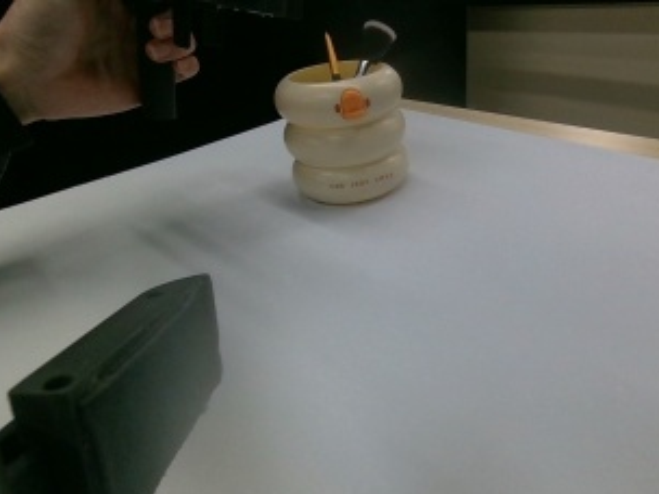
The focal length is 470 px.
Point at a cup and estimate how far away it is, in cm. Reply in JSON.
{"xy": [343, 115], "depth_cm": 34.4}
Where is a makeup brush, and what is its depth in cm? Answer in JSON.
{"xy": [378, 37], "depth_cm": 37.8}
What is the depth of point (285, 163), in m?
0.494
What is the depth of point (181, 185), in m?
0.477
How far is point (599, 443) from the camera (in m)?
0.186
